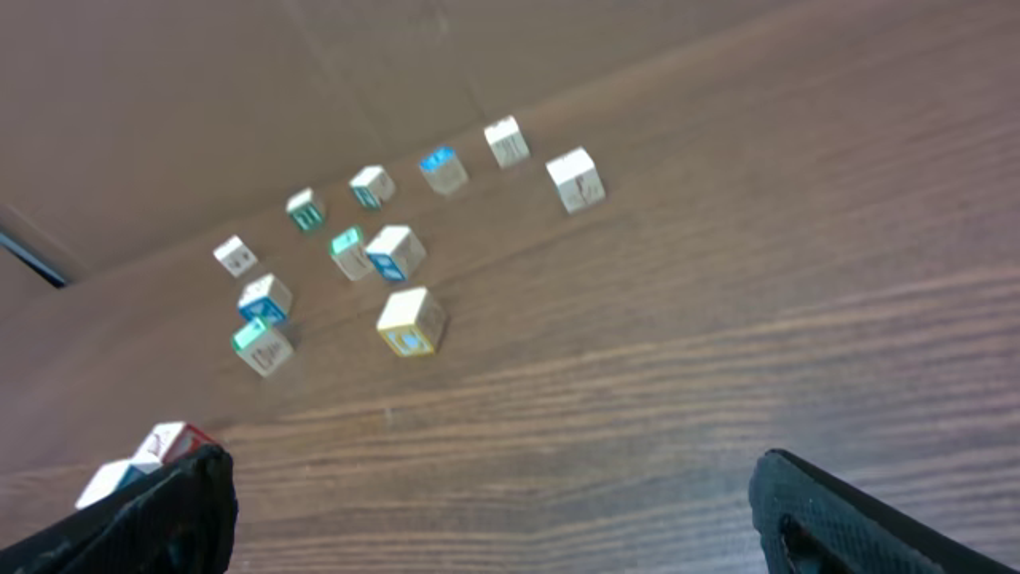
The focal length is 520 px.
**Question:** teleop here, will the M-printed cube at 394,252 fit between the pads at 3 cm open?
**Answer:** no

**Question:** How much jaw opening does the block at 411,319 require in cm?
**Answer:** 4.1 cm

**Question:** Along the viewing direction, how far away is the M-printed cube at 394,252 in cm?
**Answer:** 39.8 cm

